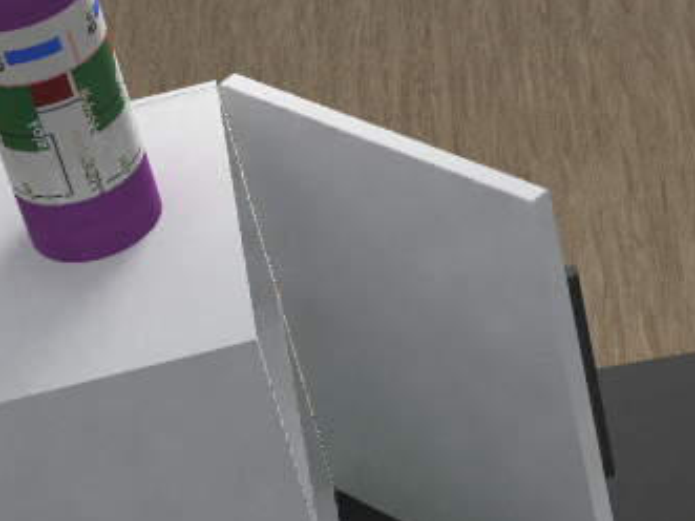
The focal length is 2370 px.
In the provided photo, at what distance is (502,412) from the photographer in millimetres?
1410

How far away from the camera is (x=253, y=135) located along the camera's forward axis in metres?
1.432

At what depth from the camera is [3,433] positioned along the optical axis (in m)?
1.235

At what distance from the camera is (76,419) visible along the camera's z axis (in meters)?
1.236

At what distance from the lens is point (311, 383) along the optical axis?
1.560m

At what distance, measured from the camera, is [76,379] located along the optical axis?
1225 millimetres

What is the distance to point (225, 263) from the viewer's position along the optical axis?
1279 mm
